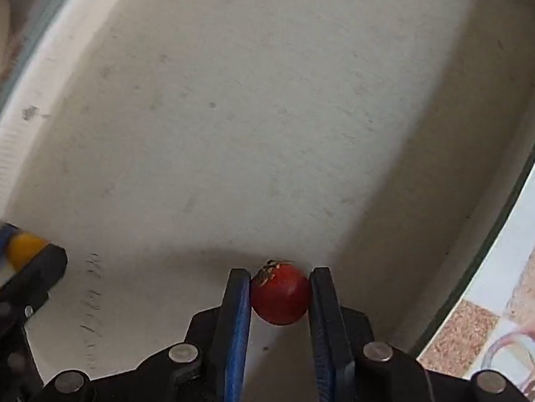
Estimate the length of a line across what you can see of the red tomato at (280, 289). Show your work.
True size ≈ 2.1 cm
Edge pixels: (280, 261), (280, 326)
Size in pixels = 326 - 261 = 65 px
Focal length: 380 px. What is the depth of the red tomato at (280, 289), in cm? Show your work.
Distance = focal length * true size / size in pixels = 380 * 2.1 / 65 = 12.3 cm
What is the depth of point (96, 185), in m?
0.162
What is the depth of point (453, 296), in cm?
9.6
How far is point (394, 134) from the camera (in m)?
0.131
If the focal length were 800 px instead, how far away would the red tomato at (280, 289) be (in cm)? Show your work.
Distance = focal length * true size / size in pixels = 800 * 2.1 / 65 = 25.8 cm
